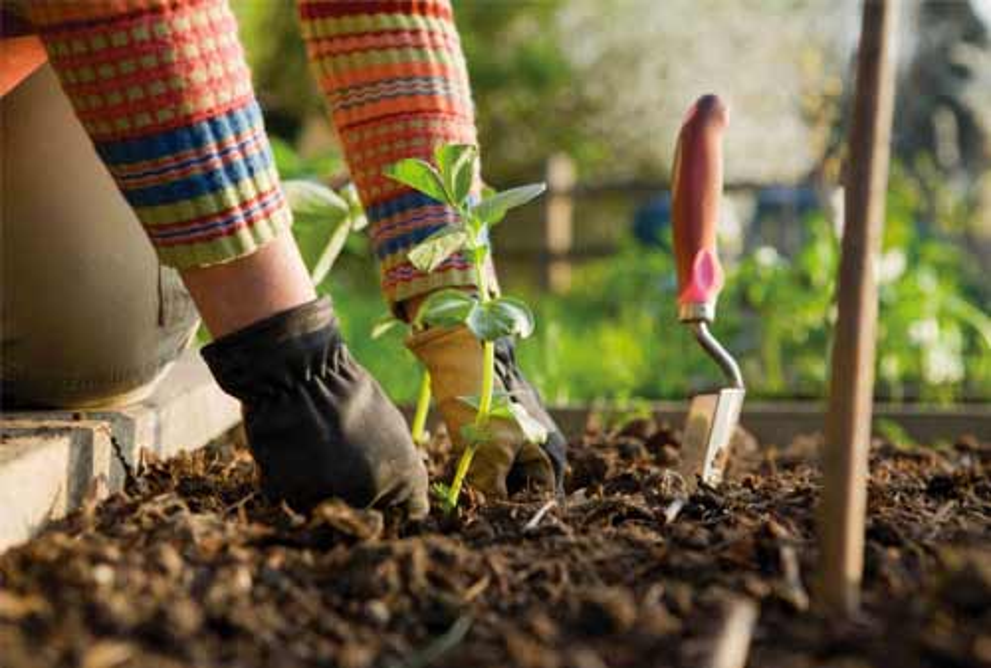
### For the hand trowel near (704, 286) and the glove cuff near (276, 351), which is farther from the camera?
The hand trowel.

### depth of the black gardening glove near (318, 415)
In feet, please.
About 3.7 ft.

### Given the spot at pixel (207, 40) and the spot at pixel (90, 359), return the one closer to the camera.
The spot at pixel (207, 40).

